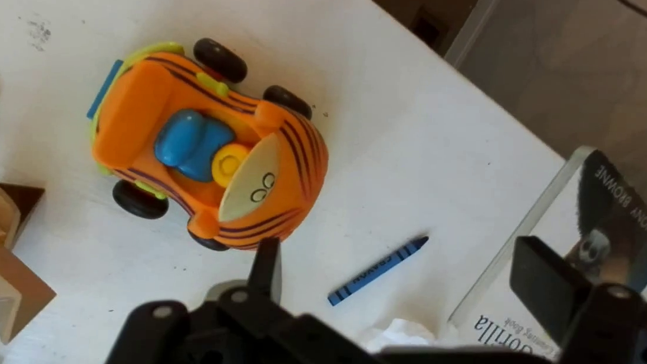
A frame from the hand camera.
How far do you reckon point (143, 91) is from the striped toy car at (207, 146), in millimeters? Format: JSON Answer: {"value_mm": 37}
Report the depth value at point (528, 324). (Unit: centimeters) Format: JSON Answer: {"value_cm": 37.1}
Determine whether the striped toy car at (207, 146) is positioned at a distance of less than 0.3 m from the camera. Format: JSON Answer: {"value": true}
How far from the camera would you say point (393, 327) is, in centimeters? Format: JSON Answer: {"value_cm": 31.1}
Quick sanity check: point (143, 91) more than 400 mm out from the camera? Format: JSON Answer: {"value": false}
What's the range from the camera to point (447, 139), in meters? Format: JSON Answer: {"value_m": 0.297}
